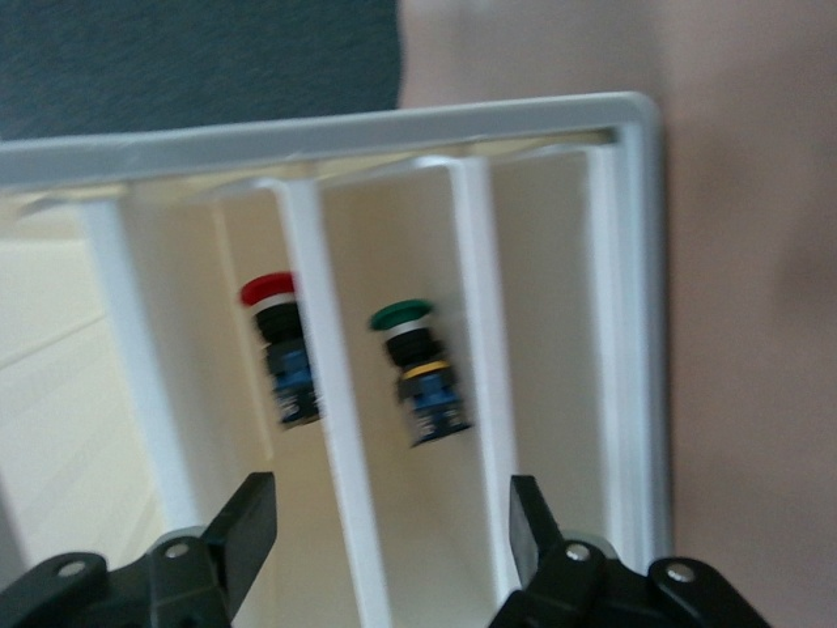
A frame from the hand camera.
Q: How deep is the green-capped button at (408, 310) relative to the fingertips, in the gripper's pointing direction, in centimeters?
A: approx. 12.7 cm
